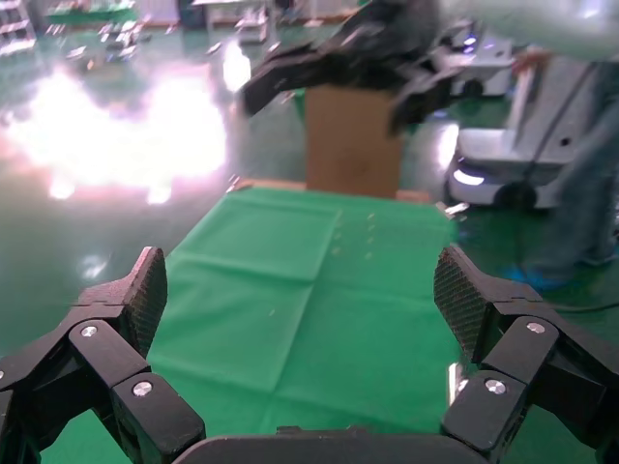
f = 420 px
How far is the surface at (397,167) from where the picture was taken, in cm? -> 173.2 cm.
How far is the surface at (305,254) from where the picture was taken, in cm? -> 91.5 cm.
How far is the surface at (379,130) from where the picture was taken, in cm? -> 163.7 cm.
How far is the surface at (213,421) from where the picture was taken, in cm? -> 58.2 cm.
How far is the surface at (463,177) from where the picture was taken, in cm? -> 220.3 cm.
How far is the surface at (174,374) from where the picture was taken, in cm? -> 63.9 cm.
